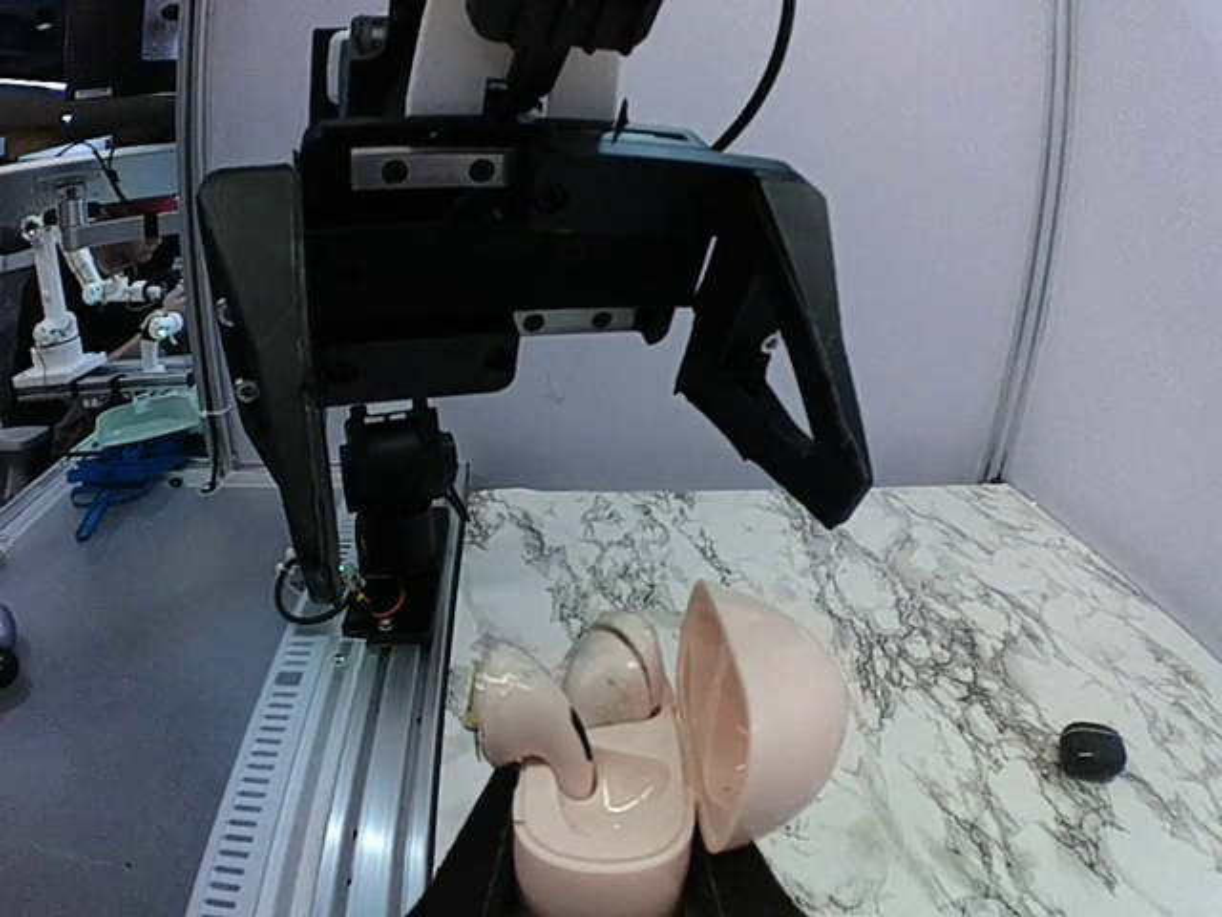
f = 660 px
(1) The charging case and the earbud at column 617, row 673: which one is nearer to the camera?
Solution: the charging case
